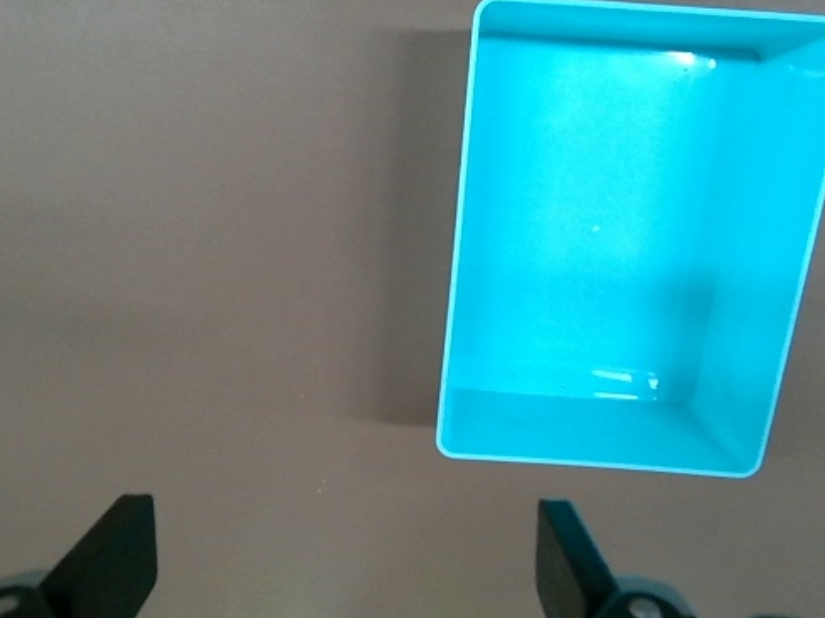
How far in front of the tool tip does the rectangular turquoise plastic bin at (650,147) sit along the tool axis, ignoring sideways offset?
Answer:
366mm
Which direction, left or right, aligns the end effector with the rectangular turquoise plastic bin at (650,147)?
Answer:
Right
